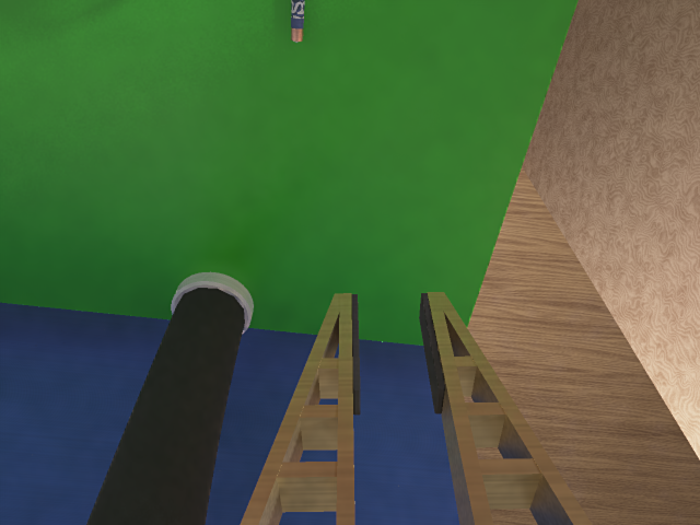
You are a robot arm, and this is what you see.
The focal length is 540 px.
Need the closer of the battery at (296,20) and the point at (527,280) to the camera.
Going with the battery at (296,20).

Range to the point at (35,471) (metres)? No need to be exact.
The point at (35,471) sits about 0.53 m away.

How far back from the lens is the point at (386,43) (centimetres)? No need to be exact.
Roughly 46 cm from the viewpoint.

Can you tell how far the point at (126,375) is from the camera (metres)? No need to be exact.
That's 0.64 m.

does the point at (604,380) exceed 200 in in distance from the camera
no

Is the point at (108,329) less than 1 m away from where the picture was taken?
yes

